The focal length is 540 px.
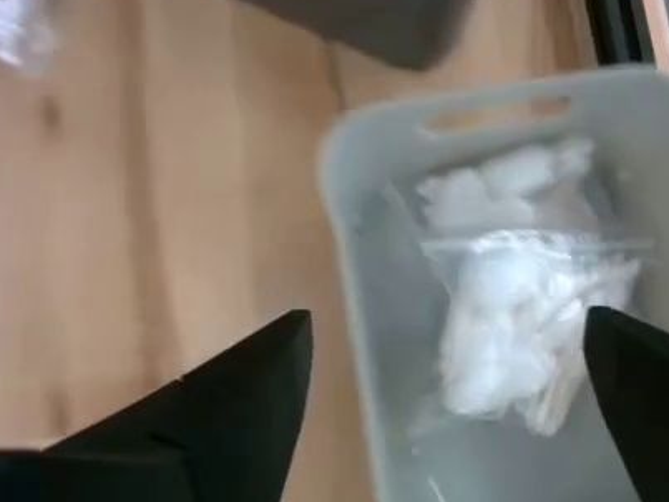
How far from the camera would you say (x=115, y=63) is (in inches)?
11.31

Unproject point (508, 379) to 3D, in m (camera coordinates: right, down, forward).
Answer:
(0.067, 0.049, 0.201)

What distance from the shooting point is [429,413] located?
243 millimetres

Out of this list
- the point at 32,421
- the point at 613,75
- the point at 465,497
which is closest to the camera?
the point at 613,75

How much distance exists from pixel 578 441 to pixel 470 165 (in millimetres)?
134

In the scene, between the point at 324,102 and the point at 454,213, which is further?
the point at 324,102

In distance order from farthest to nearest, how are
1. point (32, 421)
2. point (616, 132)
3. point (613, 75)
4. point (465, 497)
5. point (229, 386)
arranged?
point (32, 421)
point (465, 497)
point (616, 132)
point (613, 75)
point (229, 386)

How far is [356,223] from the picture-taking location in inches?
10.07

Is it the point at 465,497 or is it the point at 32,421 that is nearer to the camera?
the point at 465,497

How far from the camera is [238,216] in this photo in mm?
270

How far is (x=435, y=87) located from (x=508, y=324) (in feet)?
0.432

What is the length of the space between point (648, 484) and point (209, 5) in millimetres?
287

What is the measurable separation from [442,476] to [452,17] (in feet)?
0.652

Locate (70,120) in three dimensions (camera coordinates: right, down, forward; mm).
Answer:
(-129, -65, 285)

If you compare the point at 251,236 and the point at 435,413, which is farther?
the point at 251,236

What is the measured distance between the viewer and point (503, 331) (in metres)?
0.198

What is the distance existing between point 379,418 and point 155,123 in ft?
0.589

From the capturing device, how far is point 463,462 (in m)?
0.238

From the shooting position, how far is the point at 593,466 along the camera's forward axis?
0.230 metres

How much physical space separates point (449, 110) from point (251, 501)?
0.493 feet

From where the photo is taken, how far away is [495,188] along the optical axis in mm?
224

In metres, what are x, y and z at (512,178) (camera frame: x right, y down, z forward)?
(0.075, -0.031, 0.221)

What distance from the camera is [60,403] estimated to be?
26.5 centimetres
